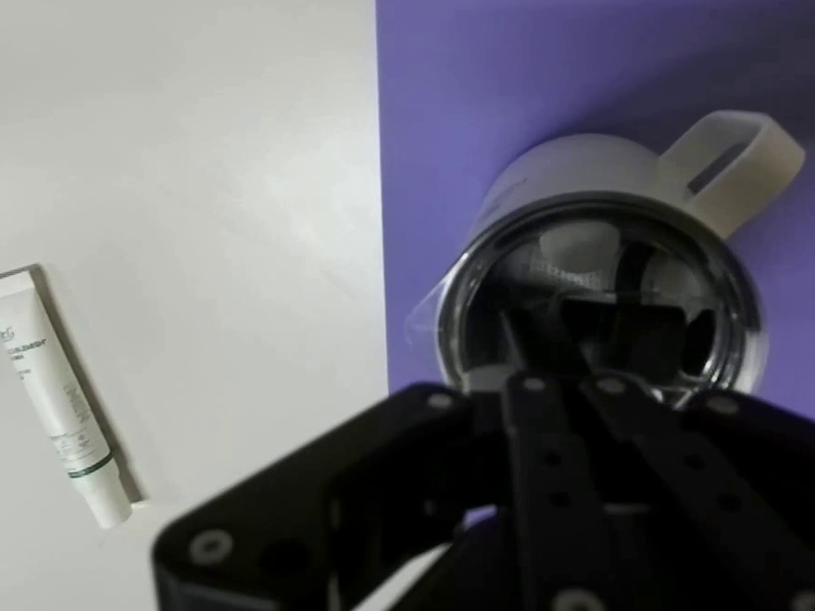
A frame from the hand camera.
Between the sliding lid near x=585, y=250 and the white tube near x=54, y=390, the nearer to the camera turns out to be the sliding lid.
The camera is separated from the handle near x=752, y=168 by 17.3 cm.
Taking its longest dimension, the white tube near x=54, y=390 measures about 14.1 cm.
